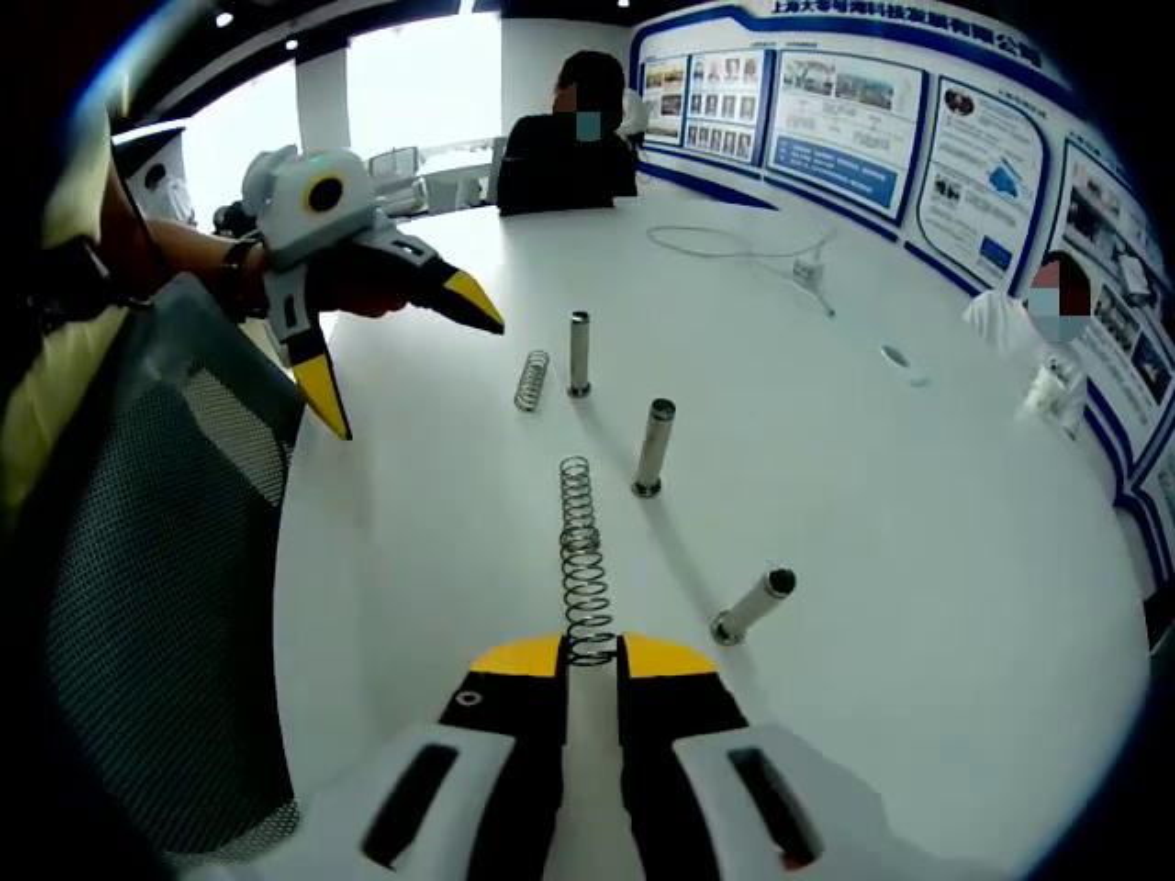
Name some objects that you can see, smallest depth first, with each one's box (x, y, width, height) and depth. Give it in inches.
silver metal pin: [711, 569, 86, 77], 5.7 in
silver metal pin: [632, 398, 44, 99], 7.7 in
silver metal pin: [567, 310, 24, 88], 9.5 in

